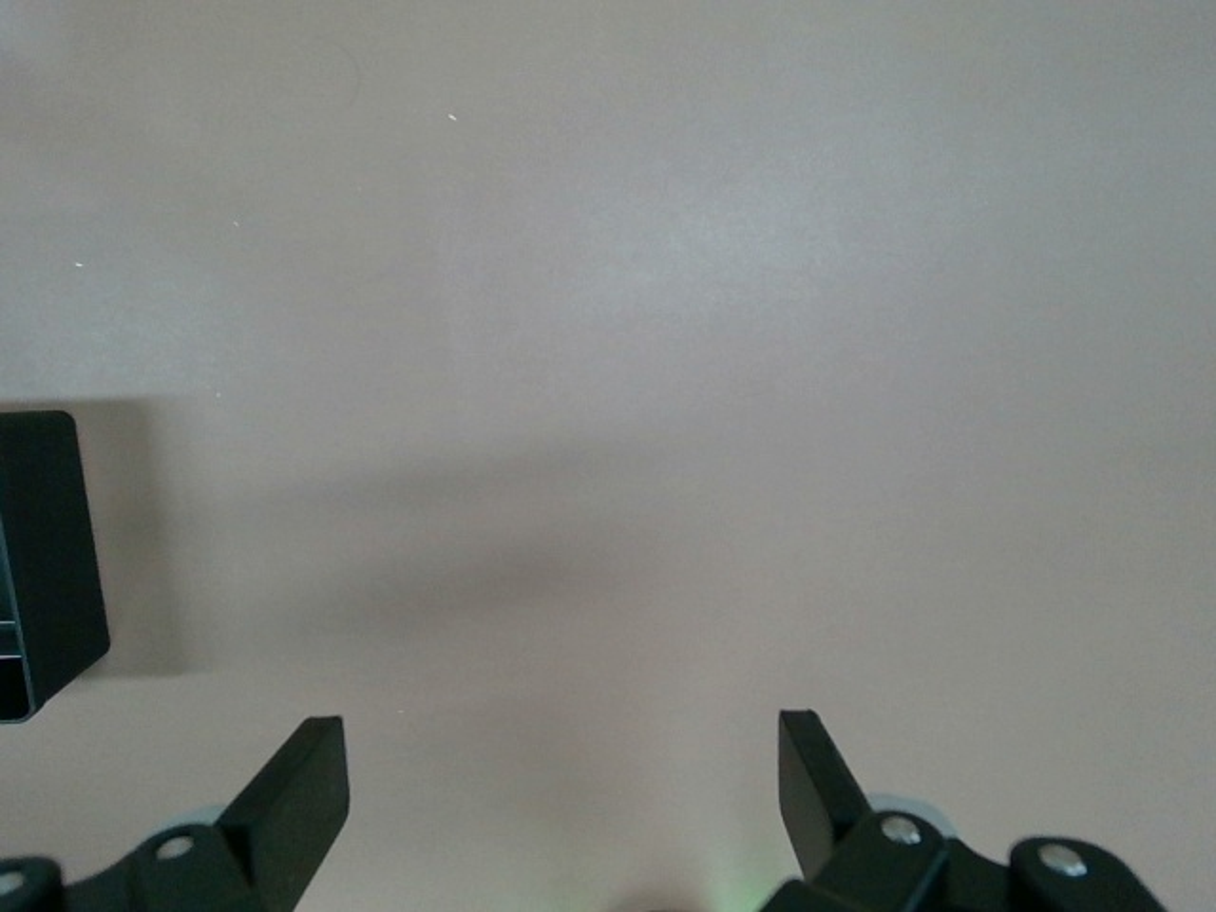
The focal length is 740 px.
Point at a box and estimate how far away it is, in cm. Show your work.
Pixel: (44, 561)
Opposite edges: (55, 411), (55, 694)
Span in pixels = 694 - 411 = 283 px
True span ≈ 22.9 cm
Depth = focal length · true span / span in pixels = 740 · 22.9 / 283 = 59.9 cm
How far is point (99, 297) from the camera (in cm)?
60.6
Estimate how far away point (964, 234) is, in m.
0.59
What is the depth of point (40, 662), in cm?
57.1
